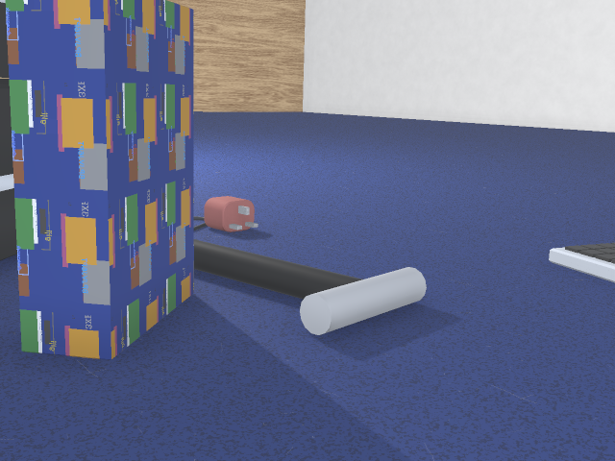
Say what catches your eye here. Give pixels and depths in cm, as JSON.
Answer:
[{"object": "hammer", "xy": [309, 280], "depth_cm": 53.6}, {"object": "plug", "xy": [229, 213], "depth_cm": 79.8}]

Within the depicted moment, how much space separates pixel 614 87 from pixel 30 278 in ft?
11.090

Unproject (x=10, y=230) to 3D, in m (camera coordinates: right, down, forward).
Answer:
(-0.254, 0.000, 0.632)

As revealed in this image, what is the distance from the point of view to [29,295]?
424mm

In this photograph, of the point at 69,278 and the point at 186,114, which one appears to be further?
the point at 186,114

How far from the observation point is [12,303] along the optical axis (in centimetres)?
52.5

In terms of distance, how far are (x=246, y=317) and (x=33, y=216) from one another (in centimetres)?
16.1

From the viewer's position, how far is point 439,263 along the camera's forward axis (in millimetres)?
686

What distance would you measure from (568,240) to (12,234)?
568 mm

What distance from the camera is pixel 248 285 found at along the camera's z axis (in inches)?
23.27

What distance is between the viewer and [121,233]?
426 mm

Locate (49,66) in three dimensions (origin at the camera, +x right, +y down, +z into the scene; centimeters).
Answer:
(-13.9, -8.8, 39.7)

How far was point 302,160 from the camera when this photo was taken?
162.4 centimetres

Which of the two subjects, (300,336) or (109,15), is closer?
(109,15)

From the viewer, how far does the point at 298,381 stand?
400 millimetres

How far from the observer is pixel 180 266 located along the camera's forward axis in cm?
52.8

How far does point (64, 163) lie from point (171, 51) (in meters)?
0.122

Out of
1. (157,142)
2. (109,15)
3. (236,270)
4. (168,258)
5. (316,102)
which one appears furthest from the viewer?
(316,102)
